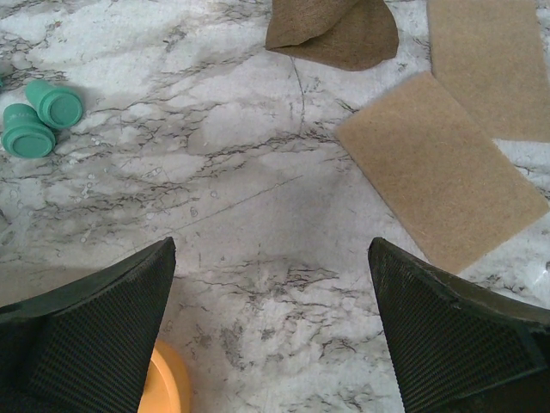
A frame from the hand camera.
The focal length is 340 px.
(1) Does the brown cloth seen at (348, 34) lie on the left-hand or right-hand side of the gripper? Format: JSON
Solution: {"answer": "right"}
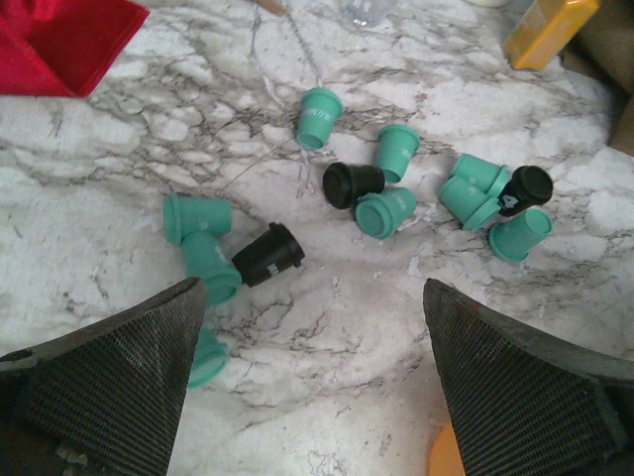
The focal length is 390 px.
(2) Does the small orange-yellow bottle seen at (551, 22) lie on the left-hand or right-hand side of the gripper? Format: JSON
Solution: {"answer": "right"}
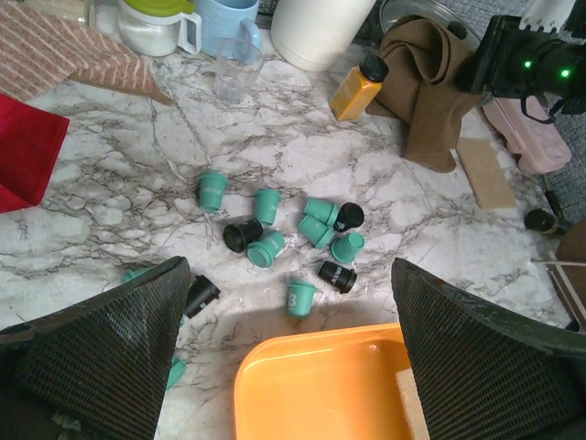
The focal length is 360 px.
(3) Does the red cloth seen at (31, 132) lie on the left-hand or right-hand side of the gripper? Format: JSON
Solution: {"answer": "left"}
